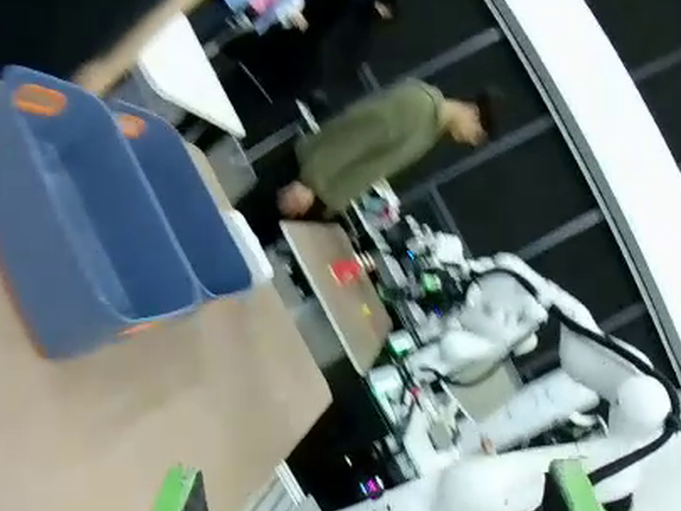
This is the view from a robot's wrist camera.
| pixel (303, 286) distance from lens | 223.8 centimeters |
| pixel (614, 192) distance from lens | 491.2 centimeters |
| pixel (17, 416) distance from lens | 43.5 centimeters |
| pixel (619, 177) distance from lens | 489.7 centimeters |
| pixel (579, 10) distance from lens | 484.3 centimeters |
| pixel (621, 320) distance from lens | 526.6 centimeters |
